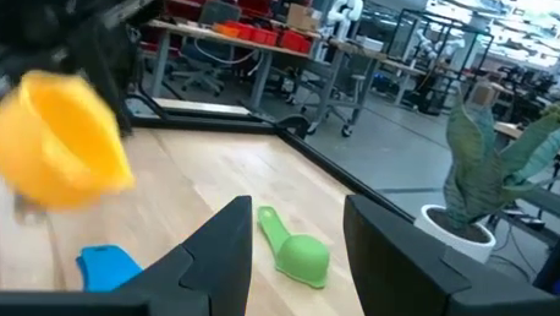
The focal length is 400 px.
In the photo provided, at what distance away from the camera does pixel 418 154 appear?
4.568 meters

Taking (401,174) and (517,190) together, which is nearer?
(517,190)

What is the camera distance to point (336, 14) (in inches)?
146.03

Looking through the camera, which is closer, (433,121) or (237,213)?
(237,213)

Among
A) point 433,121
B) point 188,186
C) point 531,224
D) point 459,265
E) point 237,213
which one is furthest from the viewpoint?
point 433,121

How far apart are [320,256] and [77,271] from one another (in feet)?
0.806

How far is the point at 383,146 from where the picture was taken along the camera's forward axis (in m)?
4.453

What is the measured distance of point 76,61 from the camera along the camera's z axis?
0.257 meters

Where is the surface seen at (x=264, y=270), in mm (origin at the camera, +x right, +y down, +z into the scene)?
(-17, 121, 434)

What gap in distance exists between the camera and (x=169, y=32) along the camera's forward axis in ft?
11.225

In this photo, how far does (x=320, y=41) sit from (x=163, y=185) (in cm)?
355.2

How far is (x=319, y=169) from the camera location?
0.772 m

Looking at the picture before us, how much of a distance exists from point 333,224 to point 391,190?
286.0cm

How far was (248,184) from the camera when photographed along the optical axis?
2.035ft

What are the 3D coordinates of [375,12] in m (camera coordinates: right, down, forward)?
(1.315, -1.999, 5.450)

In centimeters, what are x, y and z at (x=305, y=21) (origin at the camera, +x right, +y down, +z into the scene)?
(24.8, -137.9, 396.9)

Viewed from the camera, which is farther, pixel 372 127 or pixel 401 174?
pixel 372 127

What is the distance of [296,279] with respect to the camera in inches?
17.08

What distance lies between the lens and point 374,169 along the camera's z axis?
11.942ft

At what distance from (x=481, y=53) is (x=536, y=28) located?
0.664m

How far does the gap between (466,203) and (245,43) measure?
3.252 m

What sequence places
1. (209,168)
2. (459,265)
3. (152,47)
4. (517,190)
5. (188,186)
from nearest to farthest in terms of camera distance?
(459,265), (517,190), (188,186), (209,168), (152,47)

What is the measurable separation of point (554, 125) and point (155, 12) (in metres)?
0.433
